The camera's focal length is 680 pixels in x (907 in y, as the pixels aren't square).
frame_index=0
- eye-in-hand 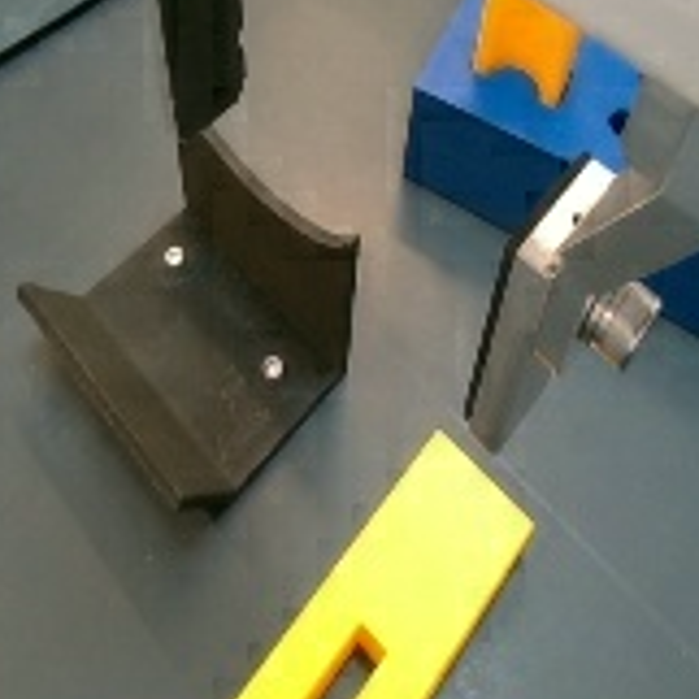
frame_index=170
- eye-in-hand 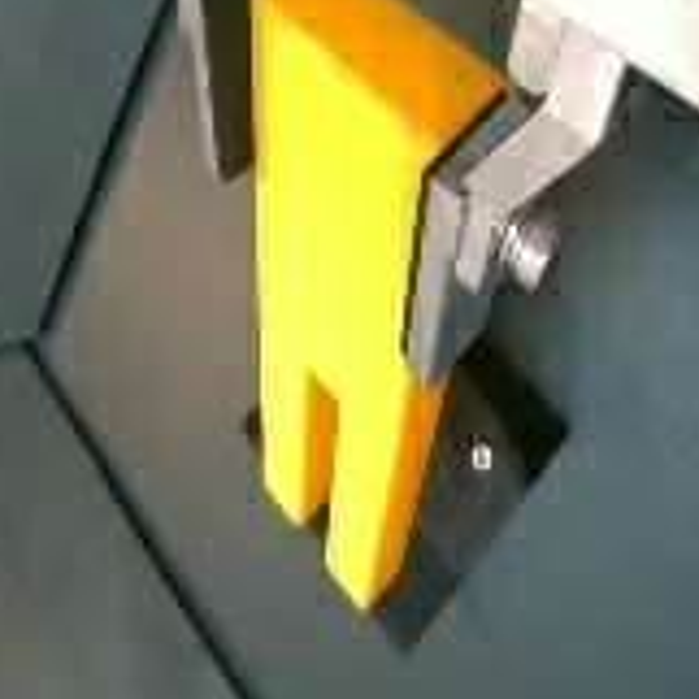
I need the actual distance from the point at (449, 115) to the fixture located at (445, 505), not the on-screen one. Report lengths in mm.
240
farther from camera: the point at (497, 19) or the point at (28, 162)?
point at (28, 162)
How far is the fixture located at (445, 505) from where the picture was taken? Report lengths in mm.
337
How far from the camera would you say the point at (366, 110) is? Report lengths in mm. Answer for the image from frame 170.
121
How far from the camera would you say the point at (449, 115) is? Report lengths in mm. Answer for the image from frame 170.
115
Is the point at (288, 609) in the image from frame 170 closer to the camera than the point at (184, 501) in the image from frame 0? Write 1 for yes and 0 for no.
0
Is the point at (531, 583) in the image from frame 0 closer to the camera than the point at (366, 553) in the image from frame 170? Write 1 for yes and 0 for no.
0
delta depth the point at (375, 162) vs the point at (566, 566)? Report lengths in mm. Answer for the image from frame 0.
109
